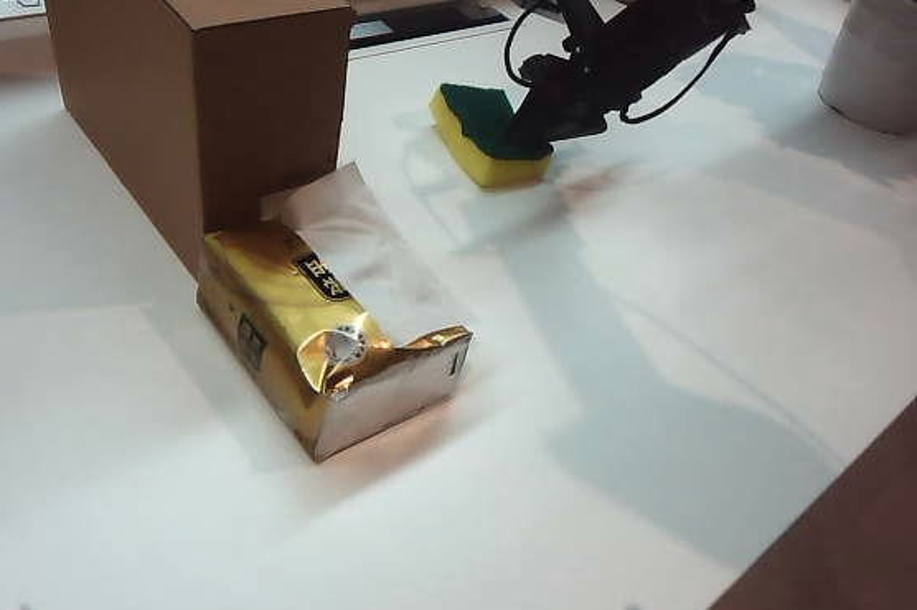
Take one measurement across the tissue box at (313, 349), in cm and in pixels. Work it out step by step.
Physical size ≈ 14.9 cm
Edge pixels: (200, 285), (420, 411)
Size in the image = √((420 − 200)² + (411 − 285)²) = 254 px
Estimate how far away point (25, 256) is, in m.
0.47
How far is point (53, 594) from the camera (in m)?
0.33
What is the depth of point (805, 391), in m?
0.51
